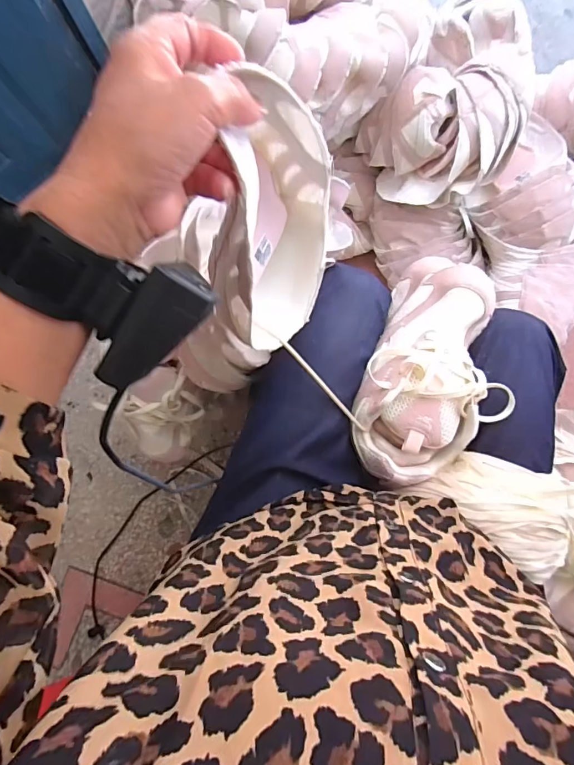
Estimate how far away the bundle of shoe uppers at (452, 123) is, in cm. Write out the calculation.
Opposite edges: (358, 130), (524, 129)
Actual span: about 27.7 cm
Apparent span = sqrt((524 - 358)^2 + (130 - 129)^2) = 166 px
Focal length: about 440 px
Depth = focal length * actual span / apparent span = 440 * 27.7 / 166 = 73.4 cm
